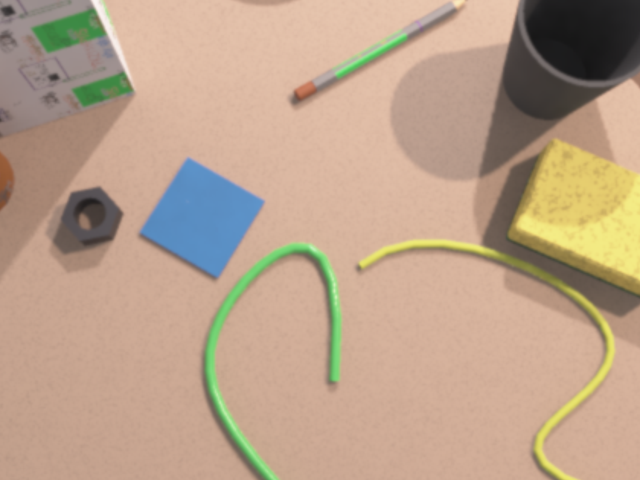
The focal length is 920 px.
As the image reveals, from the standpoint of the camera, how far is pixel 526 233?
0.569 metres

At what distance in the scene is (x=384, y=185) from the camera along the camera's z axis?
23.81 inches

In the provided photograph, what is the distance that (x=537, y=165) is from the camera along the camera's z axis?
1.947 feet

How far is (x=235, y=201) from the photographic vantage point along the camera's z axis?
0.596m

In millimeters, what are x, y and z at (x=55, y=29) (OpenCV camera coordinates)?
(-141, -112, 492)

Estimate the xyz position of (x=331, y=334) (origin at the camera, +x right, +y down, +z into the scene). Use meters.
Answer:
(0.007, 0.060, 0.581)

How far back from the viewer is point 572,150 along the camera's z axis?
0.579m

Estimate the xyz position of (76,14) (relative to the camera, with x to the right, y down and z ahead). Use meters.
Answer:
(-0.128, -0.119, 0.484)

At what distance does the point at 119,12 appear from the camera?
622 millimetres

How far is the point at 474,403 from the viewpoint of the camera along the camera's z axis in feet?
1.899

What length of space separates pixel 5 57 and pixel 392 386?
0.984ft

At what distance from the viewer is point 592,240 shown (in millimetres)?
568

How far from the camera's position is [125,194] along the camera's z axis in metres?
0.598
